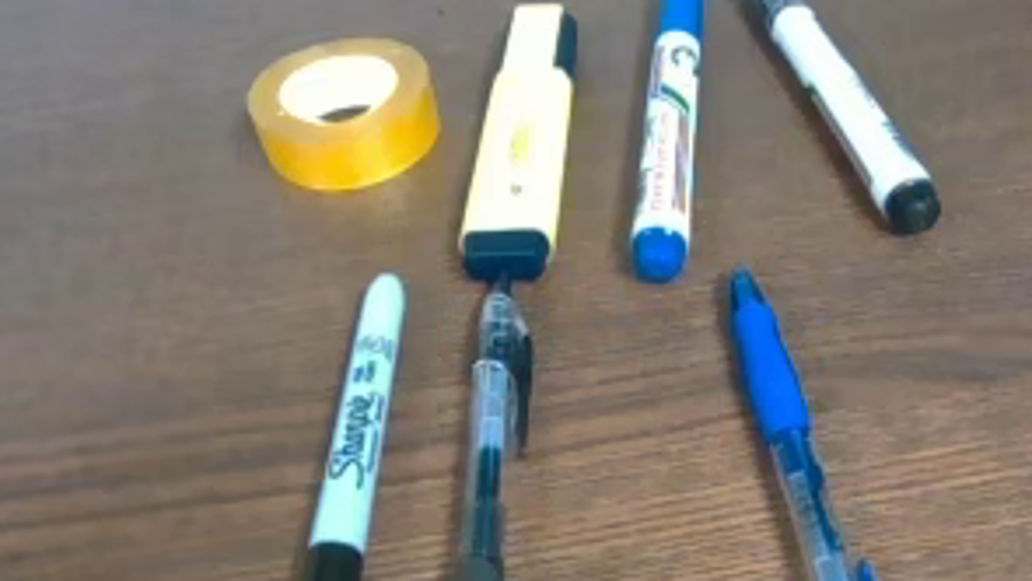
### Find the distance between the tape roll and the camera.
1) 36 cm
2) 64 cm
1

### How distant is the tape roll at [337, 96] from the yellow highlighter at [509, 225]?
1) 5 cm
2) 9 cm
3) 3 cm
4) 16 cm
2

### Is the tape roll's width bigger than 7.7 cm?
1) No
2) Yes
1

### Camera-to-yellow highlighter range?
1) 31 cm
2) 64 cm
1

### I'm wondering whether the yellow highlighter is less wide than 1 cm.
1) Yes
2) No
2

